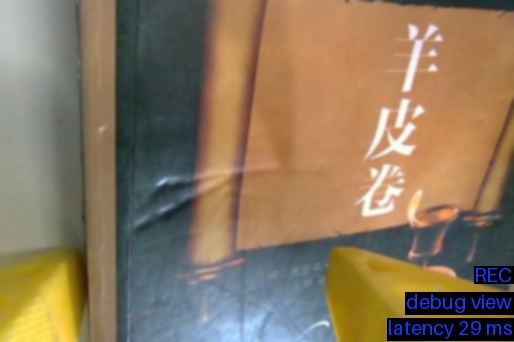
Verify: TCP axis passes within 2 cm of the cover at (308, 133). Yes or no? no
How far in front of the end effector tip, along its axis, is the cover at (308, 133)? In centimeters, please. 0.7 cm
